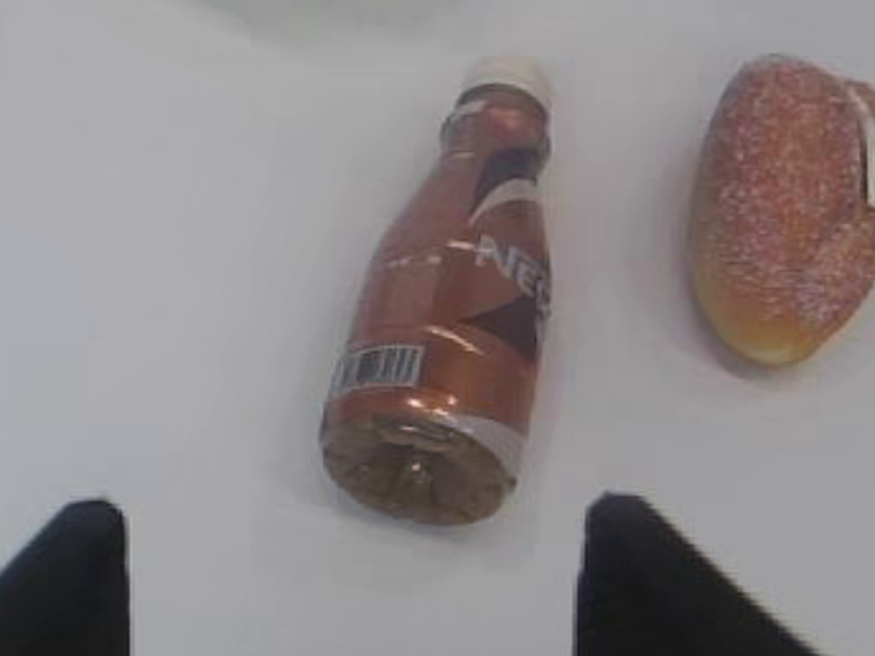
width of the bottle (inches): 2.1
